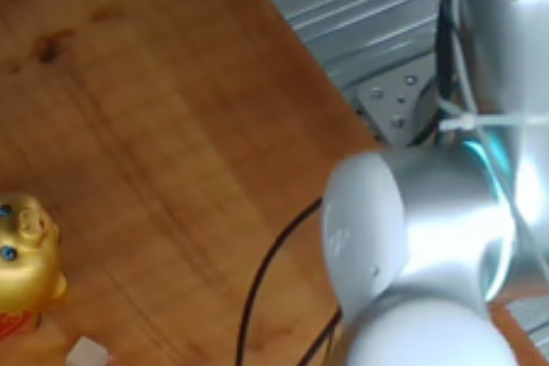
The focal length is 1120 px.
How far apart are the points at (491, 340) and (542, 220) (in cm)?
13.5
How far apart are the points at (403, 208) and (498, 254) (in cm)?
5.8
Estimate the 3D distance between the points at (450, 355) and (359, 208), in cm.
12.4
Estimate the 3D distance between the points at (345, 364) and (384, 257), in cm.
6.6
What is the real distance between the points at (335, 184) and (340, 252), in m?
0.039
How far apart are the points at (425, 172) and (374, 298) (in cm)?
9.6
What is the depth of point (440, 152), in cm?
65.4
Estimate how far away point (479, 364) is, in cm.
53.8
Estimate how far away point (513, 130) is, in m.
0.636
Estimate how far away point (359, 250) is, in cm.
62.4
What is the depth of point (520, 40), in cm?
60.8
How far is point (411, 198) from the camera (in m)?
0.624
